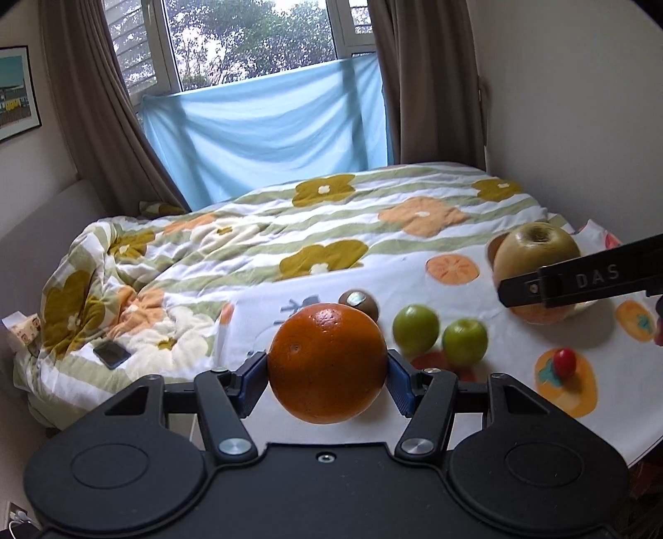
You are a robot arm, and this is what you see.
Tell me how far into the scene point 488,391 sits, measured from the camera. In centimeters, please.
Depth: 8.5 centimeters.
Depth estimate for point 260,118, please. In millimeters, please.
Looks like 1417 millimeters.
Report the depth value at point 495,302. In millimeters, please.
Somewhere near 372 millimeters.
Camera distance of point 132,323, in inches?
30.8 inches or so.
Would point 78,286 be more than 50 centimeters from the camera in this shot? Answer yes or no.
yes
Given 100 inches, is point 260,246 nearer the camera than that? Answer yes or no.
yes
